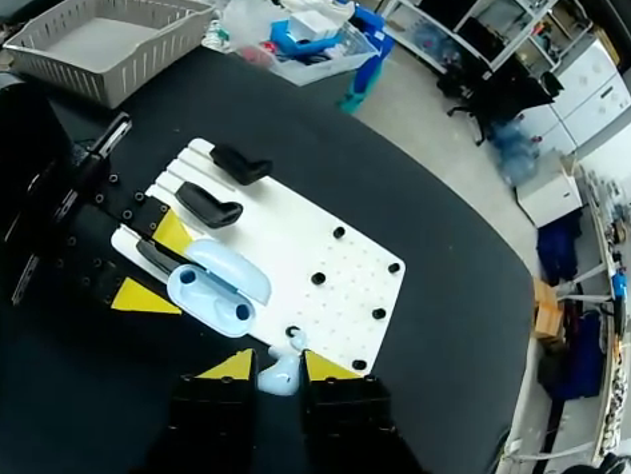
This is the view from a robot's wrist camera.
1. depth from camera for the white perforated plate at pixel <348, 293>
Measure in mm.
298
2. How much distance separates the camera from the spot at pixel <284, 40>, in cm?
58.9
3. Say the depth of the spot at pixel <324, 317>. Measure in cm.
27.8
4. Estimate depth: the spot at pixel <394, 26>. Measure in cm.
236.2
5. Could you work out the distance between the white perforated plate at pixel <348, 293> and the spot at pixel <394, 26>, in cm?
325.6
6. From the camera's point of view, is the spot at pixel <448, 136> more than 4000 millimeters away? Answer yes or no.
no
